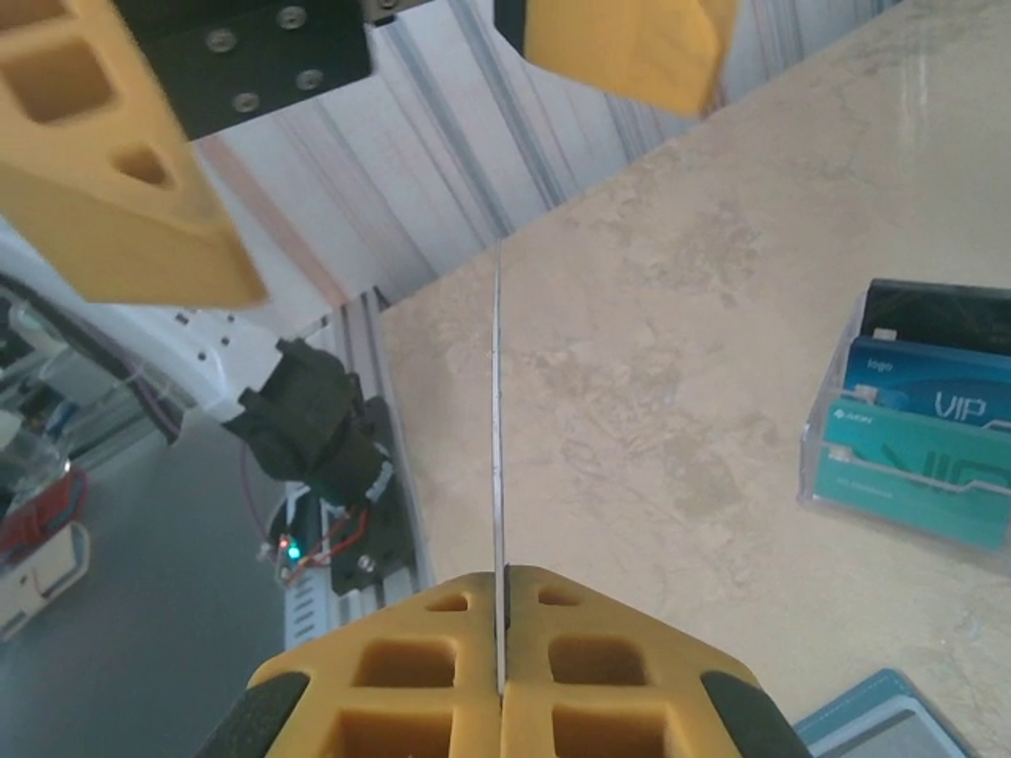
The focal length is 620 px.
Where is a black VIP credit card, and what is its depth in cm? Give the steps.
Pixel: (959, 316)
Opposite edges: (935, 344), (943, 284)
Size in pixels = √((943 - 935)² + (344 - 284)²) = 61 px
True size ≈ 3.2 cm
Distance = focal length × true size / size in pixels = 620 × 3.2 / 61 = 32.5 cm
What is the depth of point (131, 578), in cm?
61.3
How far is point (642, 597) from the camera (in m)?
0.373
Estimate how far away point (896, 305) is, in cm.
34.6
